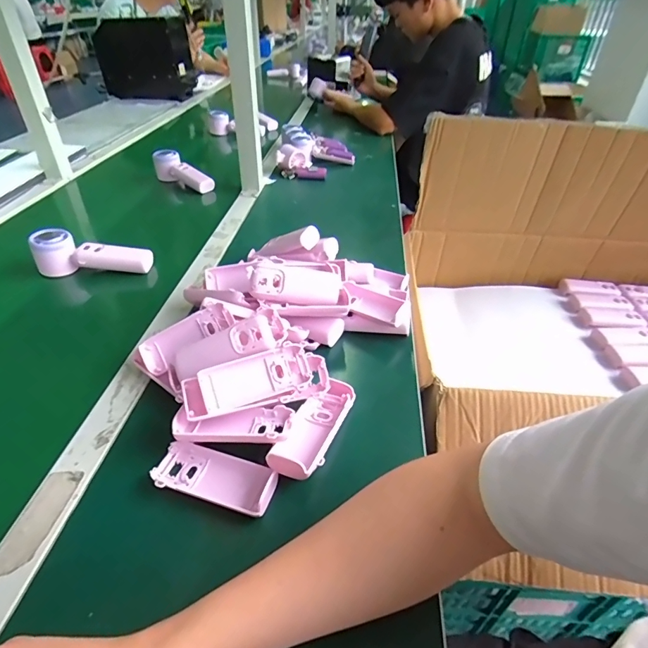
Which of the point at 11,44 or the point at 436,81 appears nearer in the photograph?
the point at 11,44

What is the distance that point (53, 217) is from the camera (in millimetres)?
918

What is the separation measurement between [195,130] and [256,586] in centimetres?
172.6

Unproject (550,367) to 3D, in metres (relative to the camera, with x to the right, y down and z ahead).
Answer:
(0.388, 0.074, 0.726)

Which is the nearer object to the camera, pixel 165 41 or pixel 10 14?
pixel 10 14

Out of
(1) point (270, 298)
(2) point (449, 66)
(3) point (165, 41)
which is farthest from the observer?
(3) point (165, 41)

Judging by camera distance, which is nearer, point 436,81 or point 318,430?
point 318,430

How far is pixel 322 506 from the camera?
386 millimetres

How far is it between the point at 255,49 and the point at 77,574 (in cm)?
279.7

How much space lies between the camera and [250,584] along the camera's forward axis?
0.886 feet

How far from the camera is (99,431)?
417mm

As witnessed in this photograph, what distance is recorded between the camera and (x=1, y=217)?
793 mm

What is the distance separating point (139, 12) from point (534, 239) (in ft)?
5.43

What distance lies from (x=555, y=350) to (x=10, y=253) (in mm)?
1064

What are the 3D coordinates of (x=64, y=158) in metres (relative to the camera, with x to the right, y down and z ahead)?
(-0.572, -0.364, 0.934)

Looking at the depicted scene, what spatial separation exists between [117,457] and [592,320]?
2.529 feet

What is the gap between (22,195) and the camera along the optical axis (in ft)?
2.76

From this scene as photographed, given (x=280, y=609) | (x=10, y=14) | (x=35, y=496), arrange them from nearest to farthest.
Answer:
(x=280, y=609) → (x=35, y=496) → (x=10, y=14)

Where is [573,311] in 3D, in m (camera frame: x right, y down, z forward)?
(0.465, -0.023, 0.790)

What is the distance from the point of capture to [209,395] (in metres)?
0.41

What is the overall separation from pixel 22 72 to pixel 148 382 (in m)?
0.75

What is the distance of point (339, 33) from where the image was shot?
7.818 feet

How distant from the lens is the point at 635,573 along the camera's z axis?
0.728ft
